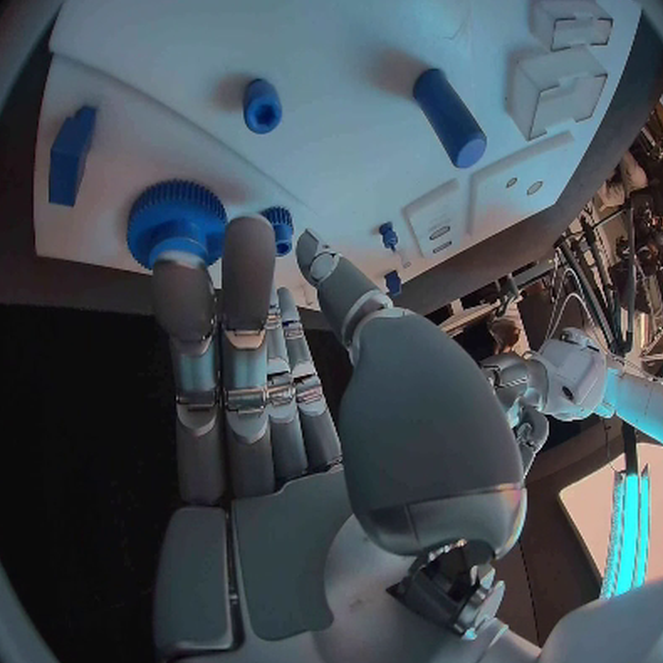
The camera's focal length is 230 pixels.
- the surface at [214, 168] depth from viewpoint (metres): 0.096
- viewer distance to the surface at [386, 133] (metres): 0.102
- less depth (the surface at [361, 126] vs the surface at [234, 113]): surface at [234, 113]
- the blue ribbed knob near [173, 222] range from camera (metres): 0.100
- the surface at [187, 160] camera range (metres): 0.085
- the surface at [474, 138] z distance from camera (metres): 0.062
